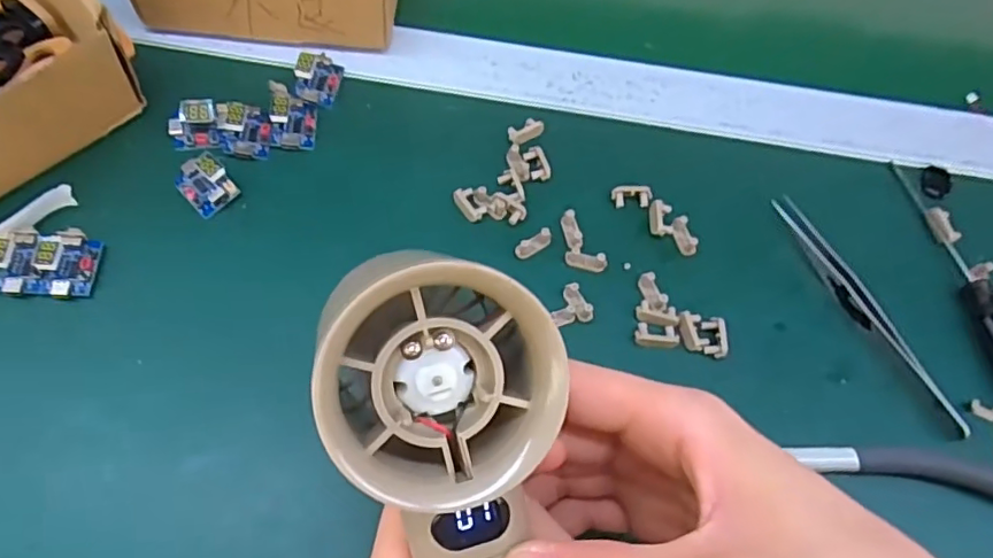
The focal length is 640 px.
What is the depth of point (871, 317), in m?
0.287
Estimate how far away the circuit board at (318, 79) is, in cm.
33.9
